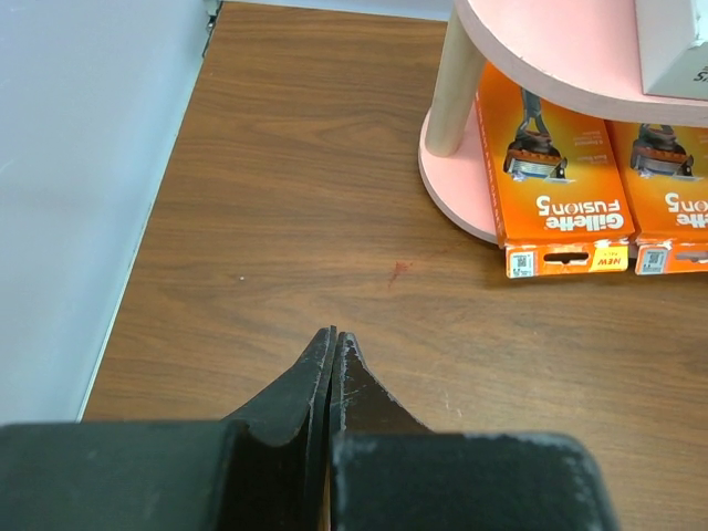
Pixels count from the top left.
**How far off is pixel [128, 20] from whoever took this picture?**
The depth is 14.8 in.

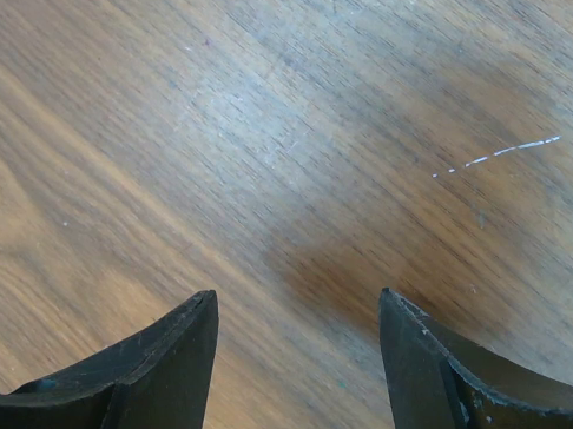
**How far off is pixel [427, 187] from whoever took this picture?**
The depth is 6.0 in.

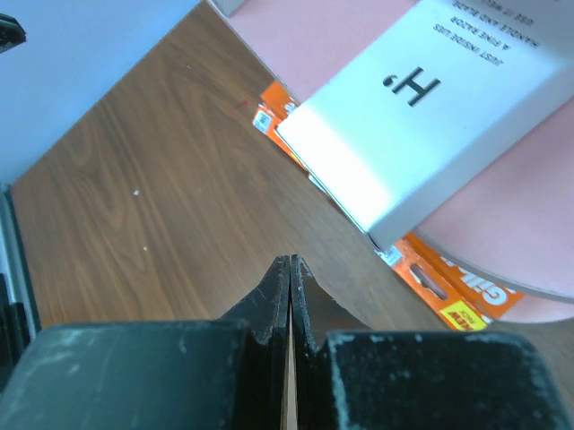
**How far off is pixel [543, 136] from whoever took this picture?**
The depth is 5.0 in.

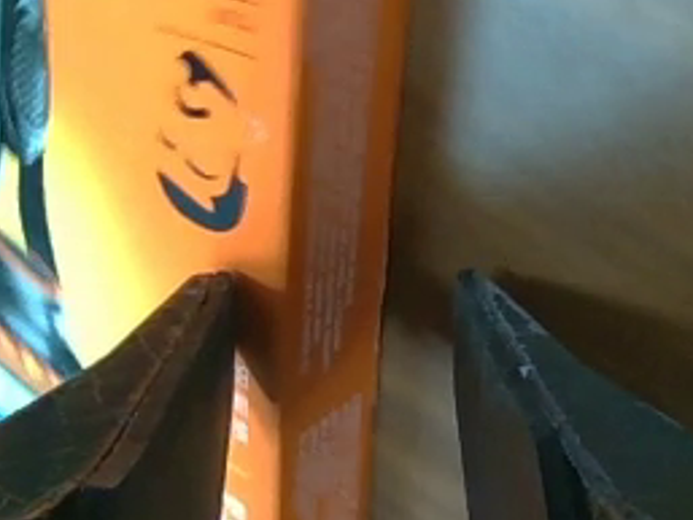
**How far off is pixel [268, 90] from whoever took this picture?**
The depth is 5.1 in.

